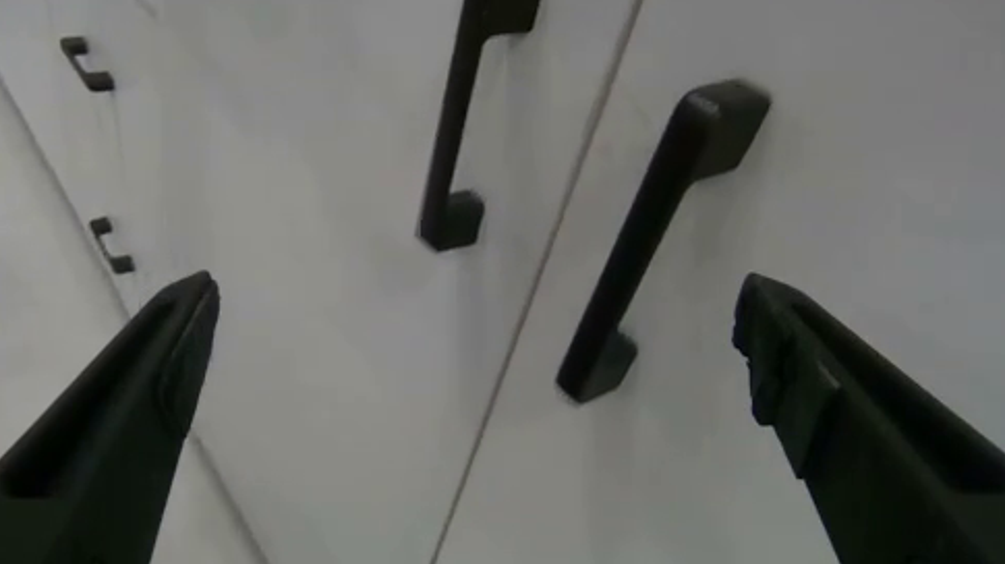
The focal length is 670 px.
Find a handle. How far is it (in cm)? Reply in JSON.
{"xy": [720, 113], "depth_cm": 13.4}
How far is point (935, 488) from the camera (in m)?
0.07
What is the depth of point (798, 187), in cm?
14.2
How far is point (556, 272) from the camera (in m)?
0.21
